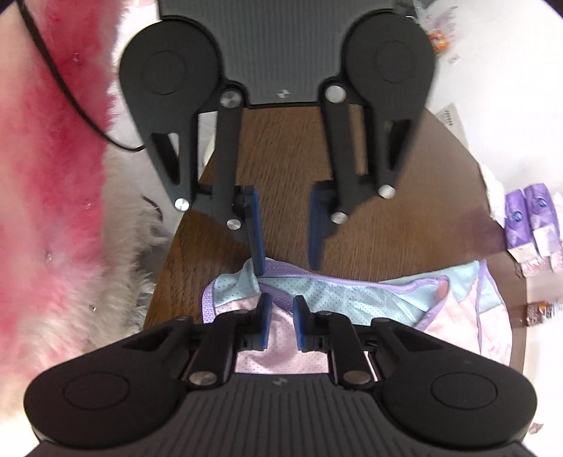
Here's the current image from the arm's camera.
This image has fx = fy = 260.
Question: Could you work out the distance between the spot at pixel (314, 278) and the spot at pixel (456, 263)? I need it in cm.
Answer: 23.8

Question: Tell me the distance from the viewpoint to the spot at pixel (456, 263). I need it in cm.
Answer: 29.7

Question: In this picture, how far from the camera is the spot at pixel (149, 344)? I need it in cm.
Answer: 7.2

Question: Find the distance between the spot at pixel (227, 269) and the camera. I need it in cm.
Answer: 17.2

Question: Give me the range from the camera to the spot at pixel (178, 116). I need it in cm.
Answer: 8.1

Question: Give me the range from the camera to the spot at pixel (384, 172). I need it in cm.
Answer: 10.2

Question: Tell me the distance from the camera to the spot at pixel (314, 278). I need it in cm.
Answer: 19.2

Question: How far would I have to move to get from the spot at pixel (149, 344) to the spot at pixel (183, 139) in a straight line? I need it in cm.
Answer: 7.2

